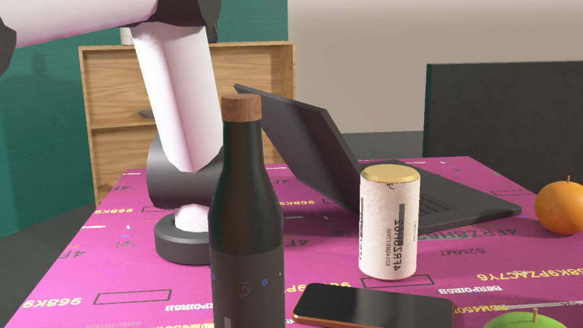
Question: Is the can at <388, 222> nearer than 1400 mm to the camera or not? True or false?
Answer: True.

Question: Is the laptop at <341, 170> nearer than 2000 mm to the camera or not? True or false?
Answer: True.

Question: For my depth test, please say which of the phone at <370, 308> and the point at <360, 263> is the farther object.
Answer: The point at <360, 263>.

